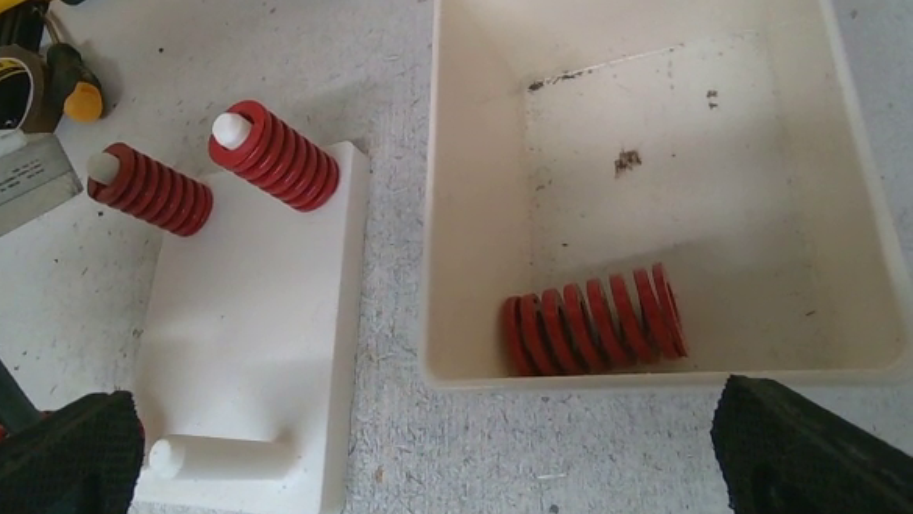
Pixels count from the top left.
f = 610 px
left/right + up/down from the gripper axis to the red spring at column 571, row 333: To center the red spring at column 571, row 333 on the tool axis, the gripper moves 0.049 m to the right and 0.049 m down.
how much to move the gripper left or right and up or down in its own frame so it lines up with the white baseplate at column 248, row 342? Move the gripper 0.075 m to the left and 0.104 m down.
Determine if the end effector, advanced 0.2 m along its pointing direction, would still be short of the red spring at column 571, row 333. no
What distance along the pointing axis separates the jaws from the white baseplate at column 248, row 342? It's 0.142 m.
